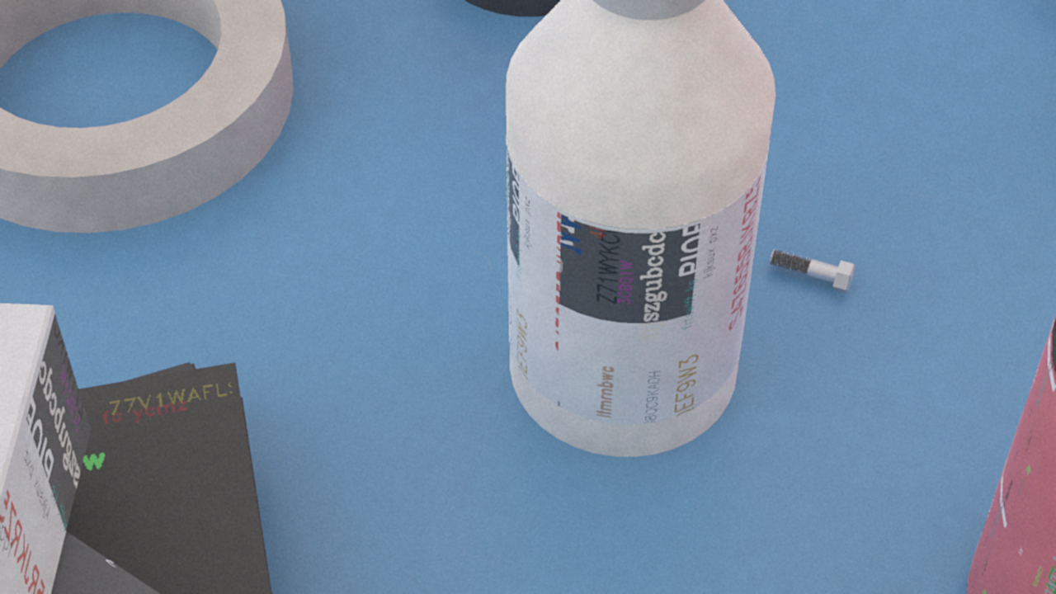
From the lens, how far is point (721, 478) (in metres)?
0.506

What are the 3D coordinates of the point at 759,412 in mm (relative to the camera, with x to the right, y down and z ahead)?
(63, 31, 520)

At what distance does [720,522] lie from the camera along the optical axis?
497 mm

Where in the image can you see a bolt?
[816,269]

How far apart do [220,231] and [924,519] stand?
218mm

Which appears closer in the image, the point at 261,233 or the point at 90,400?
the point at 90,400

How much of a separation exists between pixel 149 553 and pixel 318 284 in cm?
12.1

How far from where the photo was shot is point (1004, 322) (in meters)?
0.539

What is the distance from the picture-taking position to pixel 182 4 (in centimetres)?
61.0

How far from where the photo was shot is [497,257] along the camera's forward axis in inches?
21.84

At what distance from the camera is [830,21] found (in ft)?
2.028

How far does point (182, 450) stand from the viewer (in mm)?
469

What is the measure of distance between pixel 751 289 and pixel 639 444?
68mm

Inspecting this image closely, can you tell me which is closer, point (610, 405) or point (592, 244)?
point (592, 244)

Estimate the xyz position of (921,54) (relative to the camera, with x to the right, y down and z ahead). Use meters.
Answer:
(0.126, -0.077, 0.609)

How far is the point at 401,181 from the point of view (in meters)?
0.574

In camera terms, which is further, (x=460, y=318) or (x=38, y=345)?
(x=460, y=318)

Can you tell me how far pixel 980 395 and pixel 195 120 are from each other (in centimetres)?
23.7
